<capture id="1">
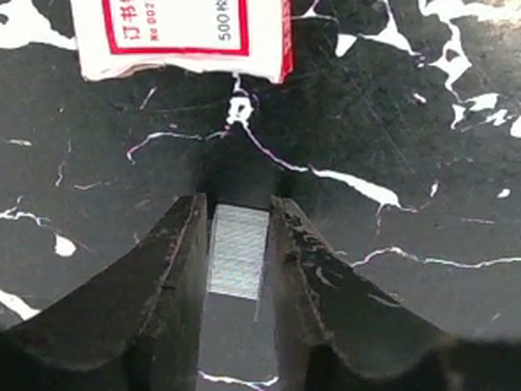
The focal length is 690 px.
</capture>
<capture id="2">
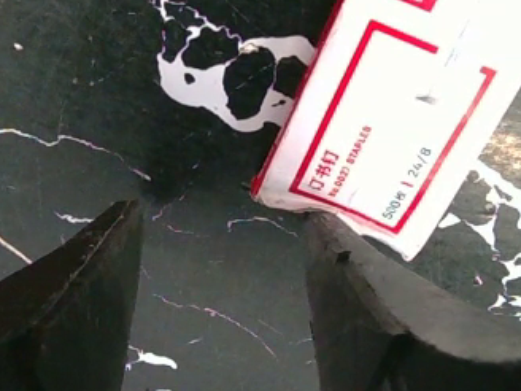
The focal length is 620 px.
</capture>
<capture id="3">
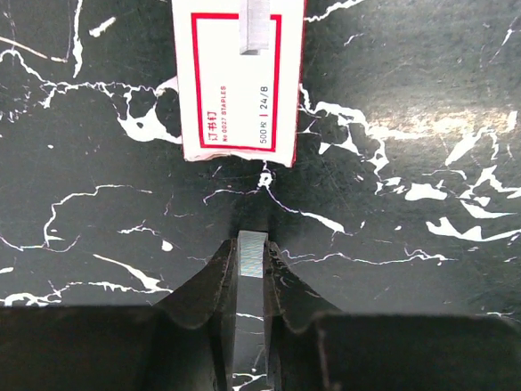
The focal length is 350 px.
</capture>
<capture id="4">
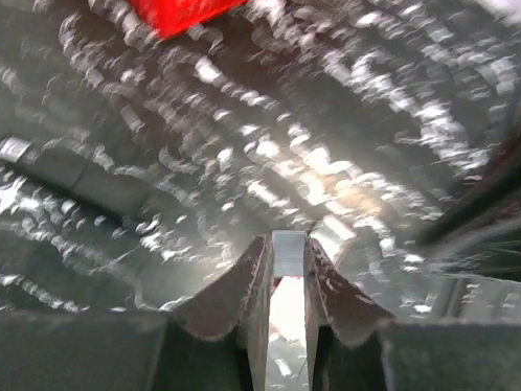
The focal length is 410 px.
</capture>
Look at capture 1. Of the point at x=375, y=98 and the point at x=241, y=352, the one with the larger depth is the point at x=241, y=352.
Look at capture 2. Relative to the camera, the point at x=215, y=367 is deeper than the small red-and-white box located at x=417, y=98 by 6 cm.
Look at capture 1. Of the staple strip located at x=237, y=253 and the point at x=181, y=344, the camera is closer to the point at x=181, y=344.
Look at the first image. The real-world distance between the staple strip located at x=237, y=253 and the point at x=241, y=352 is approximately 3 cm.
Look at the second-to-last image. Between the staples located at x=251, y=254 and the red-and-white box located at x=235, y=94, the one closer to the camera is the red-and-white box.
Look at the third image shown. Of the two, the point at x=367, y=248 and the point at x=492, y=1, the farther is the point at x=367, y=248.
